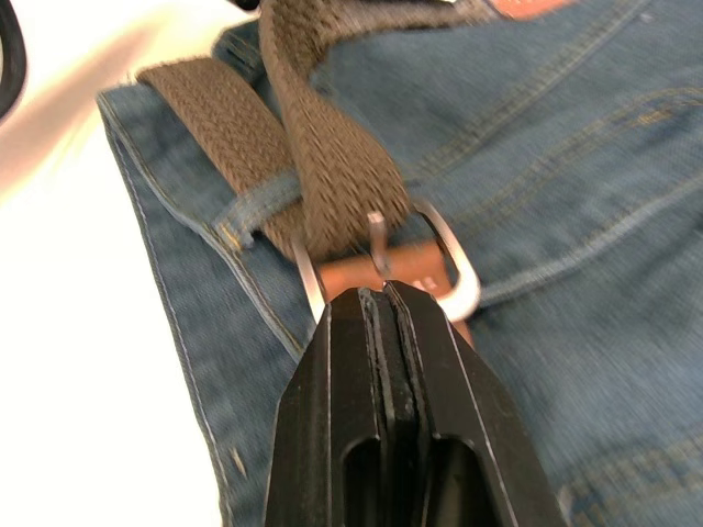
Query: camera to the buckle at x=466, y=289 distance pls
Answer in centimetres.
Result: 10.5
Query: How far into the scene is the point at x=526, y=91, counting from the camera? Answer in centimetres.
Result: 18.5
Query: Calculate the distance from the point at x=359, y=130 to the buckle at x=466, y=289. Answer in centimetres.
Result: 5.4
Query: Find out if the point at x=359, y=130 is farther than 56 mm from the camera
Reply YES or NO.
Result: YES
